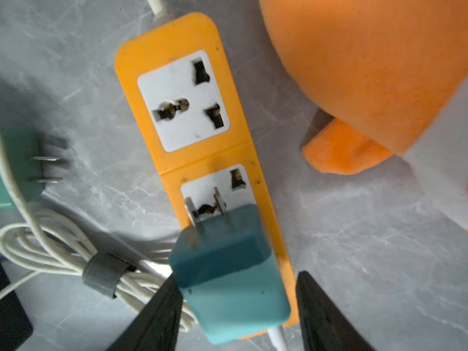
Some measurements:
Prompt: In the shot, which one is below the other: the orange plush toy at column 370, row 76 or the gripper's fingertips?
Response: The gripper's fingertips

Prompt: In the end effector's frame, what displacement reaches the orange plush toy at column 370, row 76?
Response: 48 mm right; 85 mm up; 14 mm forward

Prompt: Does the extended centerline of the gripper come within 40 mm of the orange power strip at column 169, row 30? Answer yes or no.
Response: No

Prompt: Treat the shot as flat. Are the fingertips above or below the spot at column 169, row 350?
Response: Above

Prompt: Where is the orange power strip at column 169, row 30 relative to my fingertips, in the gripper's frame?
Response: 29 mm left; 100 mm up; 37 mm forward

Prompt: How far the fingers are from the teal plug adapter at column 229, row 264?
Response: 25 mm

